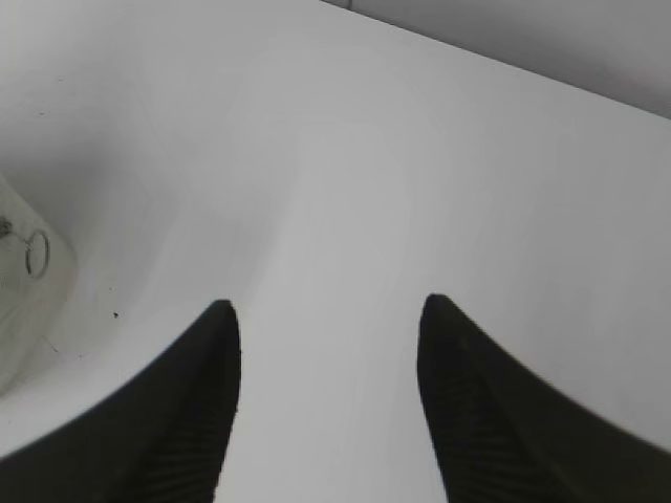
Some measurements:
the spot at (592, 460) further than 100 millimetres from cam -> No.
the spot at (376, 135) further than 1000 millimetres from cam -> No.
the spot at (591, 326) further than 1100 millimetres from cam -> No.
